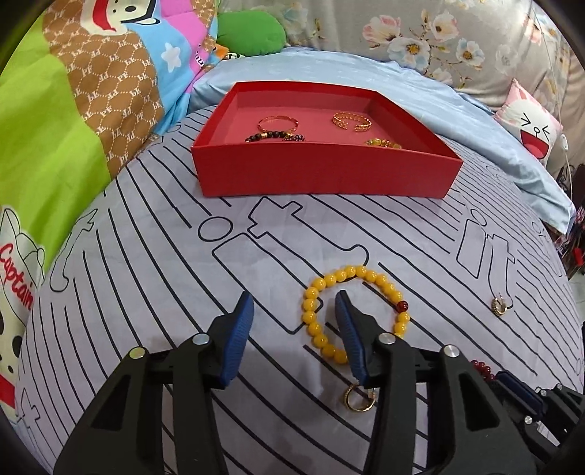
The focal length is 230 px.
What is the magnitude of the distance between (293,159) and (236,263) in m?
0.08

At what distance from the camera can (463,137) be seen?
32.1cm

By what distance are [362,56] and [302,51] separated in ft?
1.02

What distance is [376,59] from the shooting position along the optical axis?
794 mm

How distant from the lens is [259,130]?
0.27 m

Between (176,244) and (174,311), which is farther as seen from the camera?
(176,244)

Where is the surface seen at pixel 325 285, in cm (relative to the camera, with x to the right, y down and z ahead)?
(2.0, 2.9, 13.2)

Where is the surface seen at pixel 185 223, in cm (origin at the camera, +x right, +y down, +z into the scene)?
(-8.2, -1.1, 16.0)

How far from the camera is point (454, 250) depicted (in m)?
0.16

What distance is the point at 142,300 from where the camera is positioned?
0.12m

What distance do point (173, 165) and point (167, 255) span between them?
0.12 metres

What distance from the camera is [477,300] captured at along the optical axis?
12.7 centimetres

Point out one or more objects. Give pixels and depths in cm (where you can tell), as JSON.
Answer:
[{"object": "small gold hoop earring", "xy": [360, 400]}, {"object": "yellow bead bracelet", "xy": [309, 305]}, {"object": "grey line-printed bedsheet", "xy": [153, 255], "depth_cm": 13.9}, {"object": "open red cardboard tray", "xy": [325, 175], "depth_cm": 17.2}, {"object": "bright patchwork quilt", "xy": [73, 109]}]

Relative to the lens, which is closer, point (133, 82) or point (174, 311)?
point (174, 311)

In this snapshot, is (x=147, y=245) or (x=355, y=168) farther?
(x=355, y=168)

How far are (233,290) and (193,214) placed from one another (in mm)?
76

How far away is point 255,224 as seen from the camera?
163 mm

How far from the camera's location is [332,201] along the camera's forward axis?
18.3 centimetres
